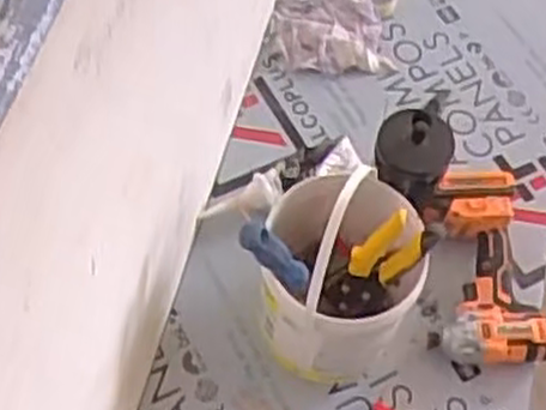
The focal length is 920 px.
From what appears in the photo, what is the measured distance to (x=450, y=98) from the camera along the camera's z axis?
4.320ft

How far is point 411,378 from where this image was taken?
3.601 ft

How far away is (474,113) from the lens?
4.264 feet

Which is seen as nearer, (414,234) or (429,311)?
(414,234)

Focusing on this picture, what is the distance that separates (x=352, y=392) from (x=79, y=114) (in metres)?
0.614

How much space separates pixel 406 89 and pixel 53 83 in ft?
2.853

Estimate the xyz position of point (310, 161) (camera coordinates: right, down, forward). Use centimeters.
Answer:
(5.0, -5.8, 122.8)

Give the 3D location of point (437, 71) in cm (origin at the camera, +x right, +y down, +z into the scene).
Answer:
(24.1, -19.5, 134.5)

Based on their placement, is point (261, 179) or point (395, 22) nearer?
point (261, 179)

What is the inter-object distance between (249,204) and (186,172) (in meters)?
0.190

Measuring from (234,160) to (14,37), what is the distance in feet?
2.632

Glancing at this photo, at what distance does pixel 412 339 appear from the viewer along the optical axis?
1112 mm

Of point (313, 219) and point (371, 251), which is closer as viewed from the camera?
point (371, 251)

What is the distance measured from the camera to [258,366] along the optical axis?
1.125 meters

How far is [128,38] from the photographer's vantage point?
2.108 feet

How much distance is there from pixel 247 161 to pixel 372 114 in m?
0.190

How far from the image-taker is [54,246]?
61.5cm

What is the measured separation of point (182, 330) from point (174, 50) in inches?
13.42

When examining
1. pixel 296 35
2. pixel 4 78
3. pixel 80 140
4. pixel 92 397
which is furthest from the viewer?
pixel 296 35

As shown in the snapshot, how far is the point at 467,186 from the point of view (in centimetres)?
113.6

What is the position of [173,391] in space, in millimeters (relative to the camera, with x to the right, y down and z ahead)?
(-118, 220, 1091)

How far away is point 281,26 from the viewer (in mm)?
1375

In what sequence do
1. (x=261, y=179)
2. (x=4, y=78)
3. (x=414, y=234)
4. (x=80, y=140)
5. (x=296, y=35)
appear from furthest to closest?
1. (x=296, y=35)
2. (x=261, y=179)
3. (x=414, y=234)
4. (x=80, y=140)
5. (x=4, y=78)
